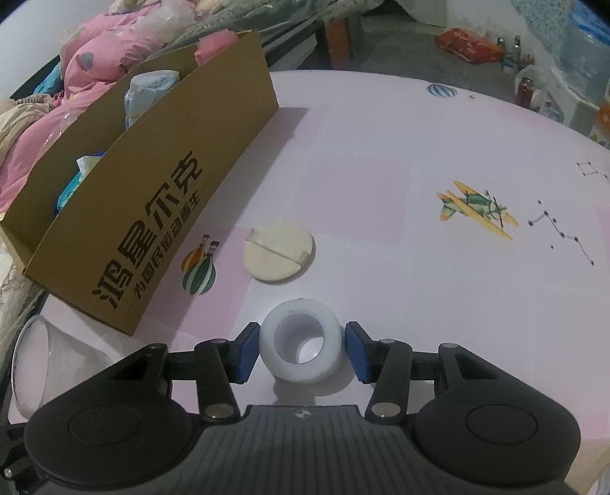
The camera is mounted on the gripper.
Scanning sideways across the image, starting from which edge, left or right, would the cardboard box at <105, 253> turn up sooner?
Left
Placing a thin print of this photo face up on a lightbox and looking down, which side would the cardboard box at <105, 253> appear on: left or right?
Left
